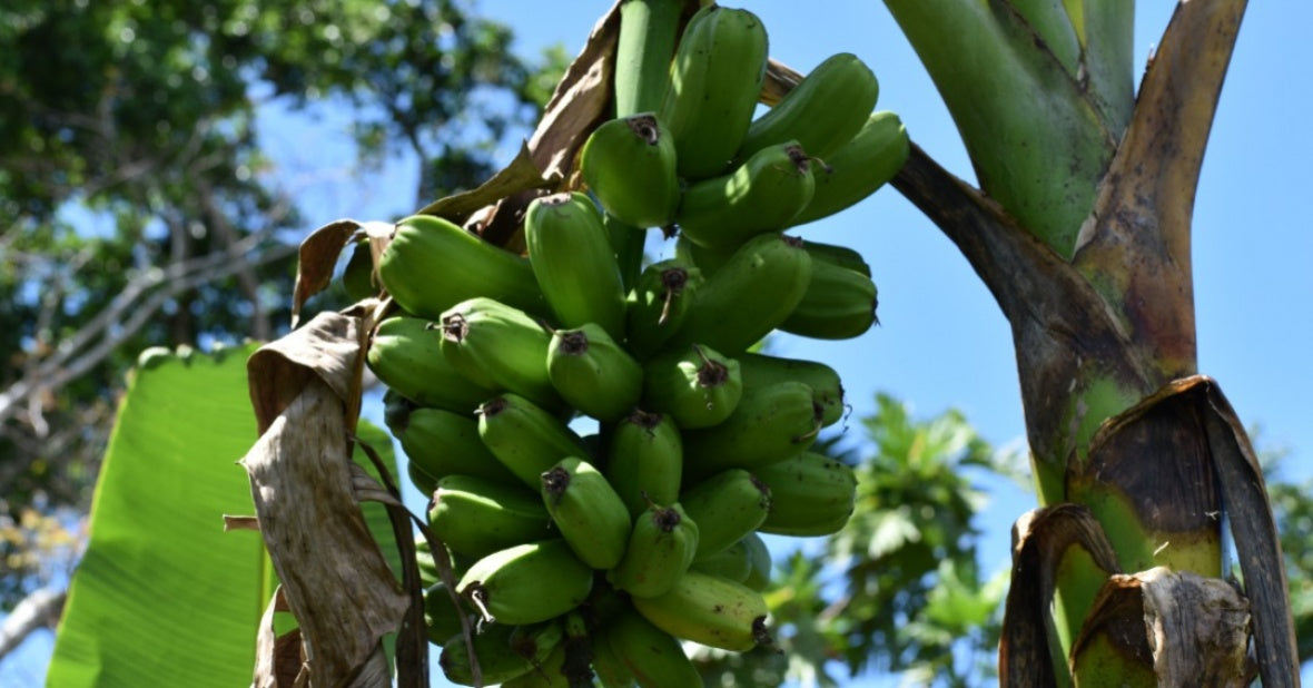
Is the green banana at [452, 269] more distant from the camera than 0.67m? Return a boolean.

True

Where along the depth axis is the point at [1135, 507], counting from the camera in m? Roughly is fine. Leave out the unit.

1.2

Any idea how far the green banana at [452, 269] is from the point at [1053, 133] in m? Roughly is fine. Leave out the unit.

0.4

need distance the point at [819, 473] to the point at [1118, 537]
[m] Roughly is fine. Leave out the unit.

0.2

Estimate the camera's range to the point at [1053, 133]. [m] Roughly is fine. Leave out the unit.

1.3

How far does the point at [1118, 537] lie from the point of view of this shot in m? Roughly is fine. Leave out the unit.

1.2

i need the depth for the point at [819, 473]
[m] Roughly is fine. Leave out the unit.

1.2

